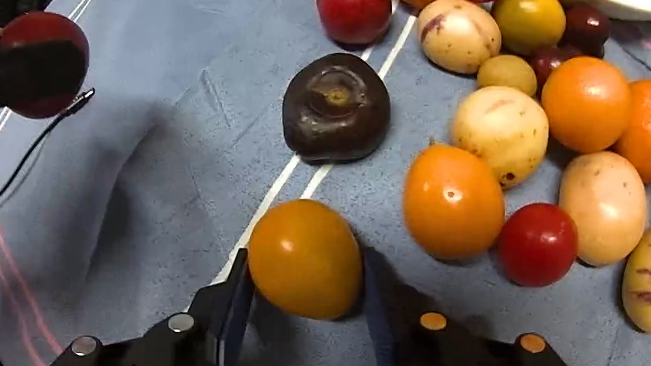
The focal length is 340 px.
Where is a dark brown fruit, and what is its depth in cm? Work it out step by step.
Position in the image: (336, 107)
Endpoints: (282, 110), (391, 106)
Apparent size = sqrt((391 - 282)**2 + (110 - 106)**2) = 109 px
True size ~ 4.3 cm
Distance from the camera = focal length * true size / apparent size = 340 * 4.3 / 109 = 13.4 cm
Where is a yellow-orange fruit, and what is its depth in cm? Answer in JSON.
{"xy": [305, 259], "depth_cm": 9.7}
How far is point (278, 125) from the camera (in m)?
0.153
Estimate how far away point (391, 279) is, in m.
0.096
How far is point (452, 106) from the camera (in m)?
0.141
